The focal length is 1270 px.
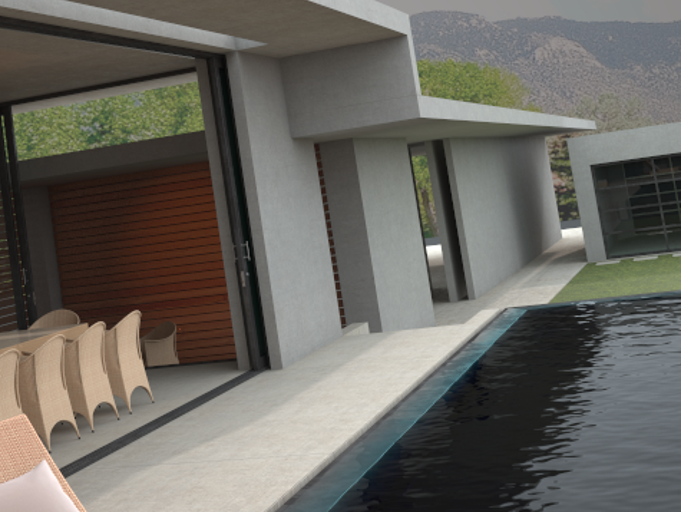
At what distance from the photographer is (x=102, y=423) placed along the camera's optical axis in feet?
36.0

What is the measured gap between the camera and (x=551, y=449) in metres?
8.05

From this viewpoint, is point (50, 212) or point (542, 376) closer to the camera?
point (542, 376)

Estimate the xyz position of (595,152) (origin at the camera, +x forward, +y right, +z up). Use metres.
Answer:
(28.95, 5.66, 2.34)

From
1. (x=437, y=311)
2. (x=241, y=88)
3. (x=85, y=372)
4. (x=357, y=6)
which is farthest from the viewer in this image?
(x=437, y=311)

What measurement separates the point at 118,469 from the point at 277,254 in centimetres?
467

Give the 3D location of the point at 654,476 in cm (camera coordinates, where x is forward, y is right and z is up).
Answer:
(711, 163, -113)

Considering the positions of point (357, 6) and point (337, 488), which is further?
point (357, 6)

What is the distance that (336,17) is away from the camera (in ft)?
38.1

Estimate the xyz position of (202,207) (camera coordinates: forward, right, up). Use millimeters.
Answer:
(17976, -1944, 679)

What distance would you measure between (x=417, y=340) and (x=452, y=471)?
20.2 feet

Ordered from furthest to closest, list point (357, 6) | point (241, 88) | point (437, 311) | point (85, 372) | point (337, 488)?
point (437, 311) > point (241, 88) > point (357, 6) > point (85, 372) > point (337, 488)

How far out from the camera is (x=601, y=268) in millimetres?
27214

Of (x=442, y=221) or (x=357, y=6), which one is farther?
(x=442, y=221)

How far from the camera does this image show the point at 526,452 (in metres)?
8.06

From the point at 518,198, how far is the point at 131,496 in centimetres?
2392

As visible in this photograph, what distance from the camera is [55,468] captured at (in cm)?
416

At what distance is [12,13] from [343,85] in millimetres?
5926

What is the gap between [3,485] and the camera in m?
3.88

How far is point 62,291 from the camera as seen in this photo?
1867 centimetres

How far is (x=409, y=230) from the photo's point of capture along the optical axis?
1947 centimetres

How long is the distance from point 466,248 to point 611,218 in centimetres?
650

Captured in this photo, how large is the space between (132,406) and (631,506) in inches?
239
